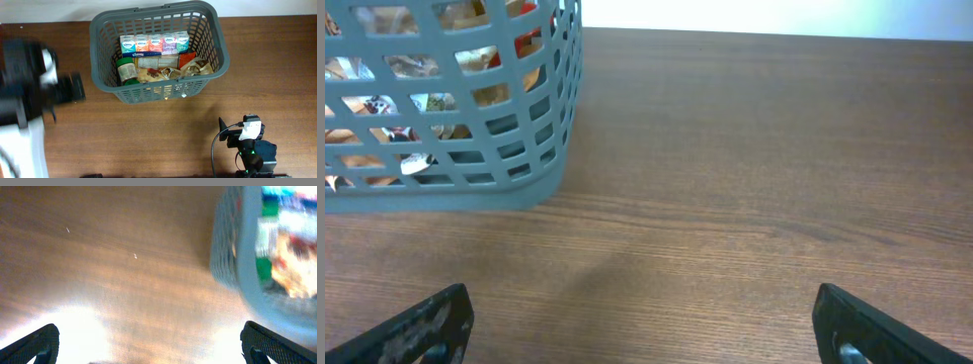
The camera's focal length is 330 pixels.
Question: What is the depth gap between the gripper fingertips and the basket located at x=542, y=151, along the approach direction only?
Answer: Roughly 6.6 inches.

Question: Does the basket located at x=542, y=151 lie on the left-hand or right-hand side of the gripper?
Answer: Left.

